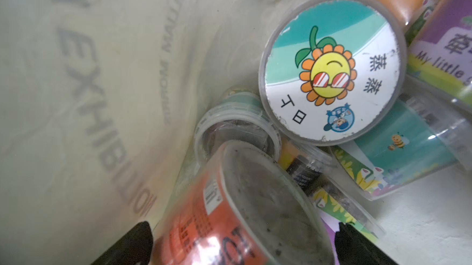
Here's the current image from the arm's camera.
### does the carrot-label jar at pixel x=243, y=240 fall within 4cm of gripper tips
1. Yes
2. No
1. Yes

